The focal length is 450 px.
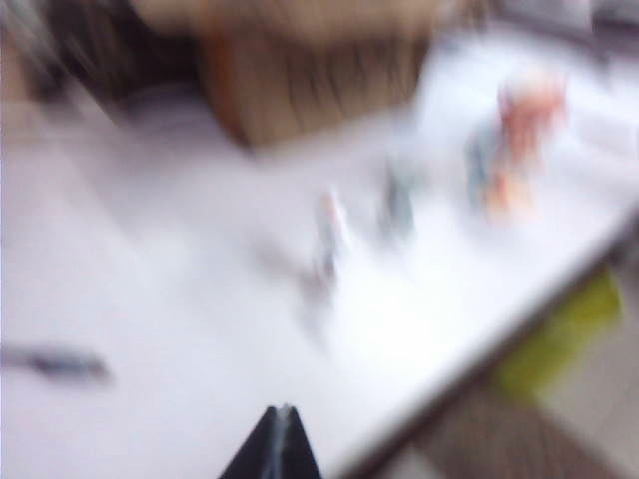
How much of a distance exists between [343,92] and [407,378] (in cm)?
25.3

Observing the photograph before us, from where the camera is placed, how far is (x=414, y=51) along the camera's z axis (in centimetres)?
40.5

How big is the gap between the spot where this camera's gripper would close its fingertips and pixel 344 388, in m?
0.131

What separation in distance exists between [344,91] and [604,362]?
91.3 cm

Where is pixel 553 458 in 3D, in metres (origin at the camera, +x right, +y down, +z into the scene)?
(0.404, 0.391, 0.815)

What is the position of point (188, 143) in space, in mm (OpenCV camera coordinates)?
(-118, -82, 383)

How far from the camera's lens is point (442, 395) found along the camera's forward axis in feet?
0.750

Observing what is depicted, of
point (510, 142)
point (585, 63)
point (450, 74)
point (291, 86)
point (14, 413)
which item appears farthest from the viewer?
point (585, 63)

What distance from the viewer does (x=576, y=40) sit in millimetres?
650

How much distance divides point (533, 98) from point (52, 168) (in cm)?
34.4

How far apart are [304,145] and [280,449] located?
329 millimetres

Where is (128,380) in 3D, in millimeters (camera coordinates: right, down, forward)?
(-95, 67, 217)

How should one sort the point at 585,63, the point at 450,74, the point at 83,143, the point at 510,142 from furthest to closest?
the point at 585,63 → the point at 450,74 → the point at 83,143 → the point at 510,142

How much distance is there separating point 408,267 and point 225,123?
8.52 inches

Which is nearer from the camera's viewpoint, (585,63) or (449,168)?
(449,168)

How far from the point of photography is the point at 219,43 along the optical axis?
1.089ft

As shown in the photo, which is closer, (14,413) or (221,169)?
(14,413)

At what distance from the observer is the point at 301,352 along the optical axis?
23.4cm

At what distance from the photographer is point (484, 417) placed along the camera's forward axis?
86.8 cm

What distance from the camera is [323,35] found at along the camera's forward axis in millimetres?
328

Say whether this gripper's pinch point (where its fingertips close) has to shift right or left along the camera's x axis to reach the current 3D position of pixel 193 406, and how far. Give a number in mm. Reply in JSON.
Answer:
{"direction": "left", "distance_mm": 53}

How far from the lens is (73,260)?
0.898 ft

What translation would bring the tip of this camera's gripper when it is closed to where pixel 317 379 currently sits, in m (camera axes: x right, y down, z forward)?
(0.004, 0.030, 0.127)

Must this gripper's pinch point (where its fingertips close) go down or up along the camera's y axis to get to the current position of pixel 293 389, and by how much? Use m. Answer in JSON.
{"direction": "down", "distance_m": 0.034}

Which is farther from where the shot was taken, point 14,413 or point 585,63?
point 585,63

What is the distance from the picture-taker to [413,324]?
251mm

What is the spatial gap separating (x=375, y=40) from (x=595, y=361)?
2.993ft
